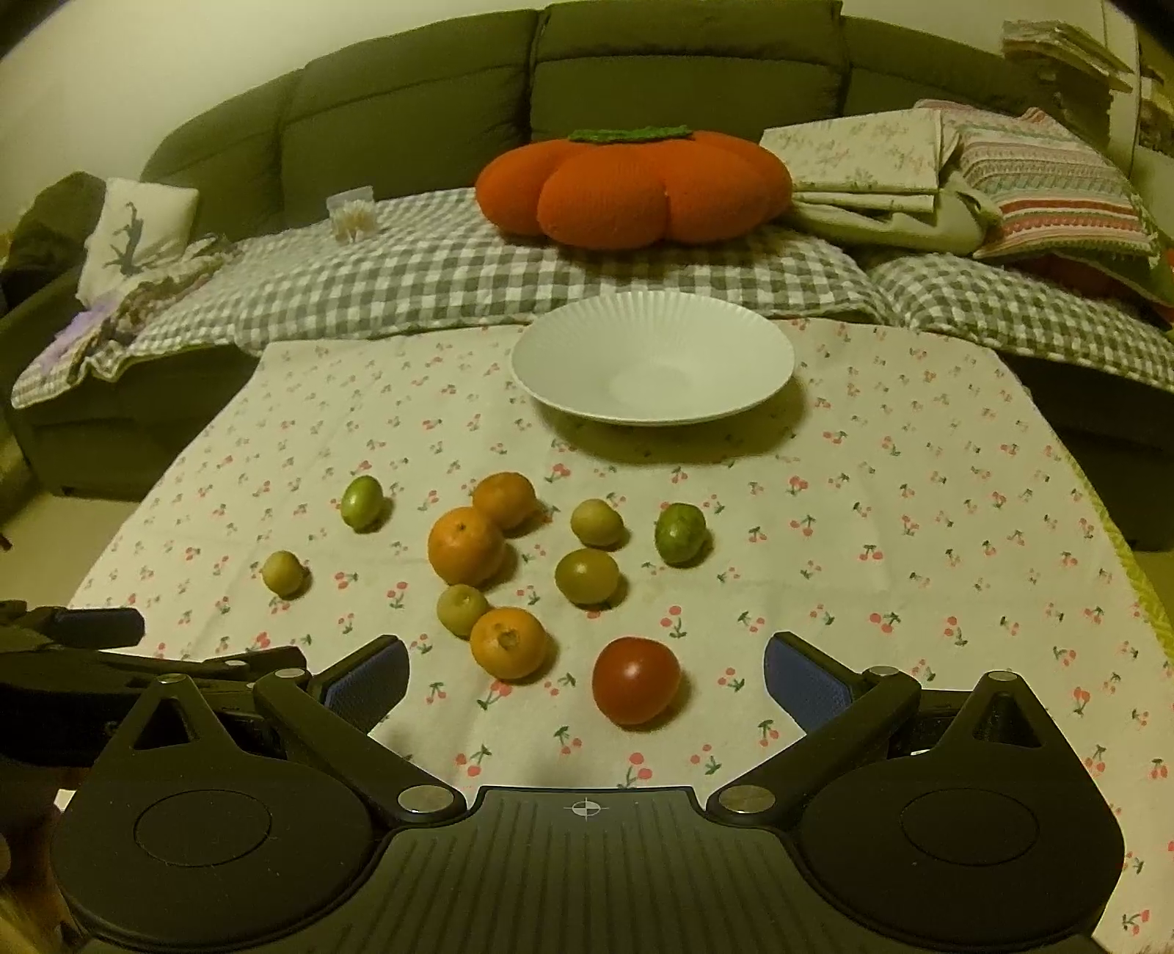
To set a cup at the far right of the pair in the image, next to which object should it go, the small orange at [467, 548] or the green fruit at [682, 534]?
the green fruit

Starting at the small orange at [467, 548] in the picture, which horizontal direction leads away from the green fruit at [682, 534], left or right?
left

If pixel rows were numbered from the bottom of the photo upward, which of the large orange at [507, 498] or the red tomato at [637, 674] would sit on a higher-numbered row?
the large orange

